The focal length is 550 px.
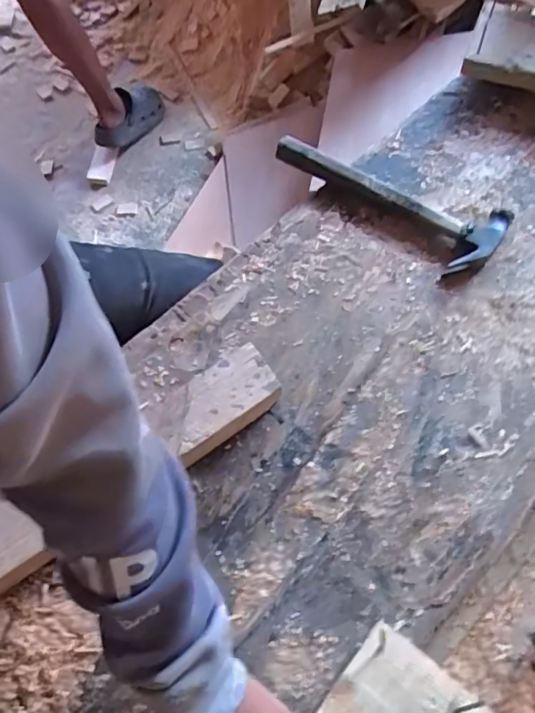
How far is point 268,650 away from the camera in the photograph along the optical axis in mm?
456

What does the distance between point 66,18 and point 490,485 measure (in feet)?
4.418

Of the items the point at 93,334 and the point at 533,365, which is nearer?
the point at 93,334

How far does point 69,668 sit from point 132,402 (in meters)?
0.305

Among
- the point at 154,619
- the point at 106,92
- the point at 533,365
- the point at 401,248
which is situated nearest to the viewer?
the point at 154,619

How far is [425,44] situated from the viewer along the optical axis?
4.952 feet

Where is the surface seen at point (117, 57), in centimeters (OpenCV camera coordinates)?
(-51.9, -103.1, 190.0)

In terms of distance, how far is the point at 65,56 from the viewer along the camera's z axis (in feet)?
4.344

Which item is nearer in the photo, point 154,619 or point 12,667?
point 154,619

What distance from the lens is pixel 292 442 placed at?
0.529 metres

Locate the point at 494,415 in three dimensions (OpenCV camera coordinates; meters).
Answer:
(0.220, 0.057, 0.533)

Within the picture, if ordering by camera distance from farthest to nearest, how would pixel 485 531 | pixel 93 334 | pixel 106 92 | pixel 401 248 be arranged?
1. pixel 106 92
2. pixel 401 248
3. pixel 485 531
4. pixel 93 334

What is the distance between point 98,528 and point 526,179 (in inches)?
24.67

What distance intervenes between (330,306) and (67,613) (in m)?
0.384

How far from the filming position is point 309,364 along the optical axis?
0.565m

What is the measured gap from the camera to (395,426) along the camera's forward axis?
0.534 meters

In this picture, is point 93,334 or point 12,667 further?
point 12,667

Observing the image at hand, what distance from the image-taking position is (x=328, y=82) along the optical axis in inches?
64.13

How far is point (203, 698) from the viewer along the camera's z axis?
1.262 feet

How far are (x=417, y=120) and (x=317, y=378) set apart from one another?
0.392m

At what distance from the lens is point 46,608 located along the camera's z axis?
1.545 ft

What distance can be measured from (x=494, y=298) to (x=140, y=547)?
17.90 inches

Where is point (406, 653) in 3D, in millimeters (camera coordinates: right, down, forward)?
(109, 232, 430)
